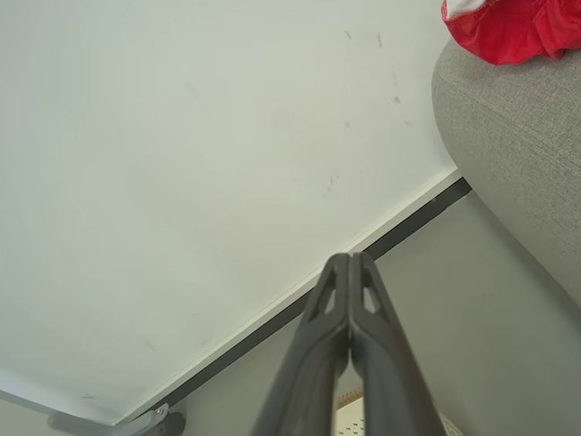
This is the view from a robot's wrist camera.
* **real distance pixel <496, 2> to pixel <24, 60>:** 24.4 in
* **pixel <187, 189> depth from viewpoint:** 27.9 in
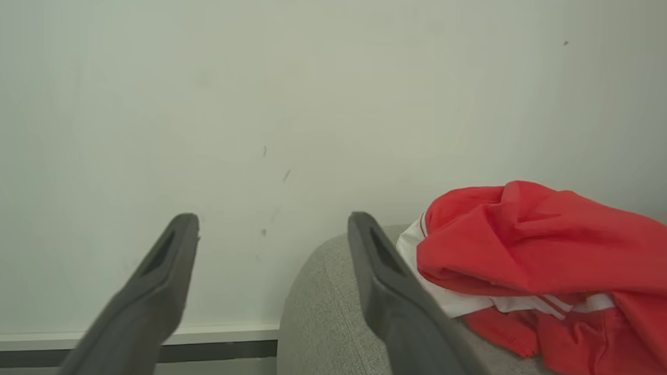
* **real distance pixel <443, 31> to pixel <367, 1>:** 4.2 in
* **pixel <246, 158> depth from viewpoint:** 19.8 in
